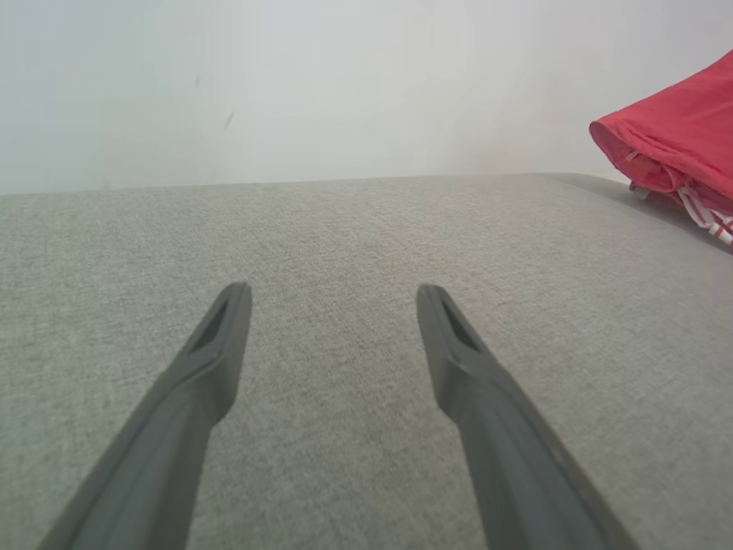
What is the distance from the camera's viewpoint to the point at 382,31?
1.626 ft

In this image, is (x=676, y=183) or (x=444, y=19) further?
(x=444, y=19)

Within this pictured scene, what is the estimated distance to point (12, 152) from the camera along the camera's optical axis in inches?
13.15

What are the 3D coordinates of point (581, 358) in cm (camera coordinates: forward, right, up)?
(17.6, 8.7, -3.4)

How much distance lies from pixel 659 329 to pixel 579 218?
169mm

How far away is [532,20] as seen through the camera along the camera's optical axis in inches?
24.63

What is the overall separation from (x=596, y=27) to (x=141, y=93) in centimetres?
72.2

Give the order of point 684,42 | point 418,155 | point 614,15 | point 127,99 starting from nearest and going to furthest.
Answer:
1. point 127,99
2. point 418,155
3. point 614,15
4. point 684,42

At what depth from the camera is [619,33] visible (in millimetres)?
758

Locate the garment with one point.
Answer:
(725, 148)

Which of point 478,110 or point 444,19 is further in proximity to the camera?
point 478,110

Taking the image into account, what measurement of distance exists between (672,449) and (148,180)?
0.460 metres

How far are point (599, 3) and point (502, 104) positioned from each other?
0.228 meters

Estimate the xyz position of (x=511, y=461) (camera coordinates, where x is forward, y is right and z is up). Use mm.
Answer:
(65, 22, -29)

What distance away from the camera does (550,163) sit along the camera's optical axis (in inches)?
32.65

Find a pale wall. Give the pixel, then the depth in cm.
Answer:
(198,63), 39.3 cm

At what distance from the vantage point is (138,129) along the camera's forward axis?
1.276 feet

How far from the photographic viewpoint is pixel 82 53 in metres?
0.333

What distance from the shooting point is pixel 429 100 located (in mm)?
588
